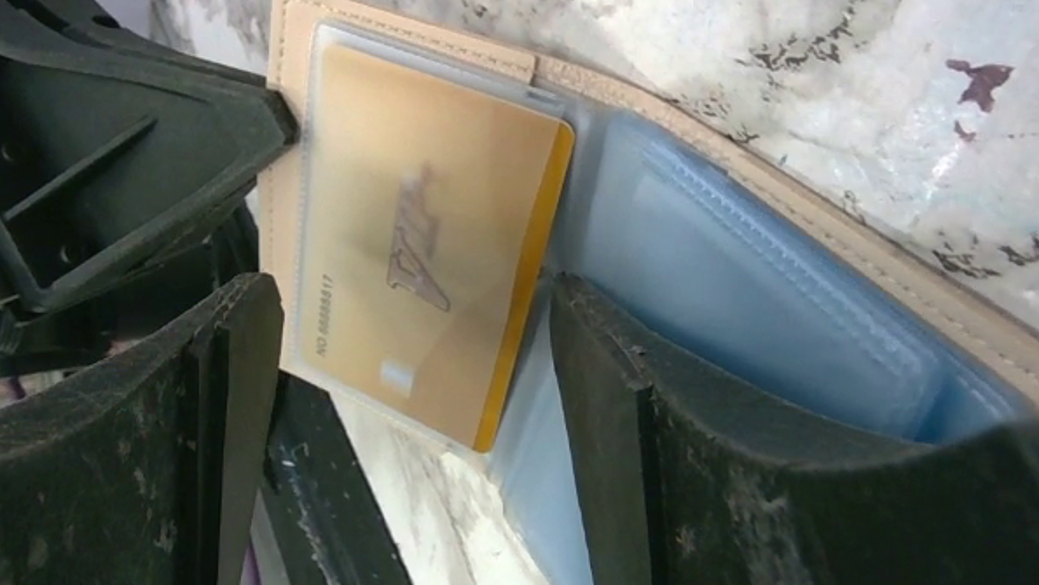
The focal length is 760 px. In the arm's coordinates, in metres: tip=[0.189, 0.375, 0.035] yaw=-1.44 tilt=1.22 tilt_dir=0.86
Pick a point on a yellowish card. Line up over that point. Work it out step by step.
Yellowish card: pixel (433, 168)
Going straight down, the gripper lands at: (474, 283)
Offset right in the image ≈ -0.003 m
Offset up in the image ≈ 0.024 m
Image right, in the arm's axes = (cos(yaw), sin(yaw)) = (cos(-1.44), sin(-1.44)) = (0.130, -0.991)
Image up, in the arm's axes = (-sin(yaw), cos(yaw)) = (0.991, 0.130)
Move = offset right × image right + offset up × image up = -0.003 × (0.130, -0.991) + 0.024 × (0.991, 0.130) = (0.023, 0.006) m
New position = tip + move = (0.189, 0.375) + (0.023, 0.006) = (0.212, 0.381) m
Length of the move = √(0.023² + 0.006²) = 0.024 m
Lined up already (within 0.02 m)? 0.024 ≥ 0.02, so no
